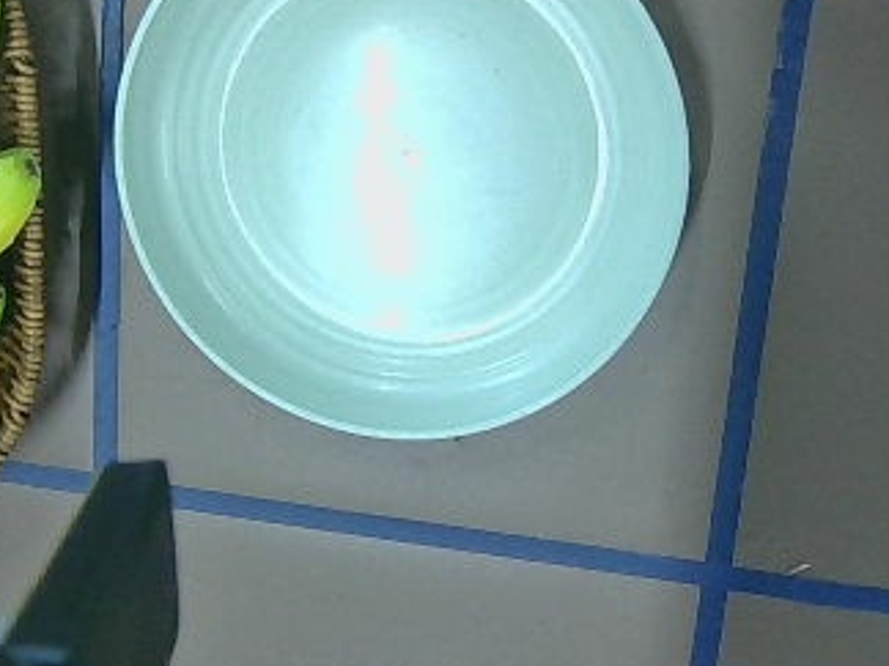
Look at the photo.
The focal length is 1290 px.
Current distance from fingertips to the plate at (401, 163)? Around 29.5 centimeters to the plate.
